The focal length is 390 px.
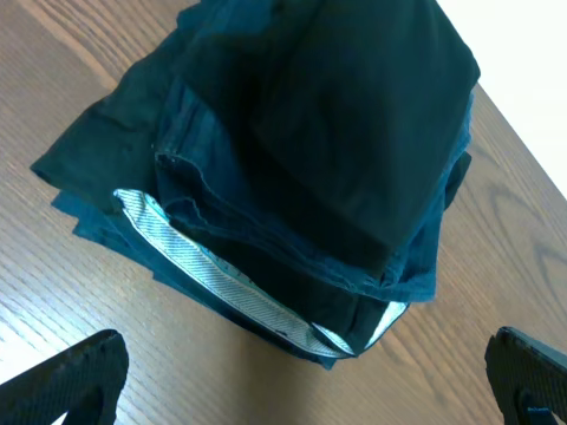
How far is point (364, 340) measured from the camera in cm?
30.9

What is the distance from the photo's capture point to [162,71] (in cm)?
25.8

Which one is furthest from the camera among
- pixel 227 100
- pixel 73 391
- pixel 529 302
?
pixel 529 302

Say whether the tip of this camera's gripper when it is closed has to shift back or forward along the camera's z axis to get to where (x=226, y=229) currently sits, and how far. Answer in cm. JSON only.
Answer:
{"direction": "forward", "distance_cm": 16.1}

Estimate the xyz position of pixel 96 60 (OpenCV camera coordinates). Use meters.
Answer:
(-0.151, -0.123, 0.319)

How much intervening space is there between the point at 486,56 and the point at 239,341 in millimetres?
438

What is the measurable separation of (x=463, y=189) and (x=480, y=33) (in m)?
0.187

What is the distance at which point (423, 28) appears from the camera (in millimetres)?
261

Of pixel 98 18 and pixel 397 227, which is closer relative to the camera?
pixel 397 227

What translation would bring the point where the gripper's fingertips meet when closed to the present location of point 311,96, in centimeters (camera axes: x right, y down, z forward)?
(1.1, -10.4, 13.6)

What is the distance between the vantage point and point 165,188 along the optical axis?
226mm

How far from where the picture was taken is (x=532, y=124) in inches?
18.87

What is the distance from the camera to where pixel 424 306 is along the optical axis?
0.412m

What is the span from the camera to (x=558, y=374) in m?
0.068

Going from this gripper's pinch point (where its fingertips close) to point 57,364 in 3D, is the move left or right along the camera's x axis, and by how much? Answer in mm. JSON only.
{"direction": "left", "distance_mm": 47}

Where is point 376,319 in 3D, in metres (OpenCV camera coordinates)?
(0.078, 0.089, 0.315)

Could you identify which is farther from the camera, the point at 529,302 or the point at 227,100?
the point at 529,302

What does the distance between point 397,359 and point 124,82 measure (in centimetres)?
35.4

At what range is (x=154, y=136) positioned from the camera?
0.236 meters

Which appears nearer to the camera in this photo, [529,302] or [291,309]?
[291,309]

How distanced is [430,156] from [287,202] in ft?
0.372

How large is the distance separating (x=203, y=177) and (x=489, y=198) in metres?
0.390

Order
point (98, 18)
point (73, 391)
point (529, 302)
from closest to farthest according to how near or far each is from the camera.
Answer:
point (73, 391)
point (98, 18)
point (529, 302)

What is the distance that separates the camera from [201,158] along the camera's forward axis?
226 mm

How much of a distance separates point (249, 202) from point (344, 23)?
125mm

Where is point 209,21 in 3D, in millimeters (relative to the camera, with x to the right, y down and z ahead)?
(-46, -120, 244)

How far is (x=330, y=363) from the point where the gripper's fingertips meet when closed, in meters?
0.287
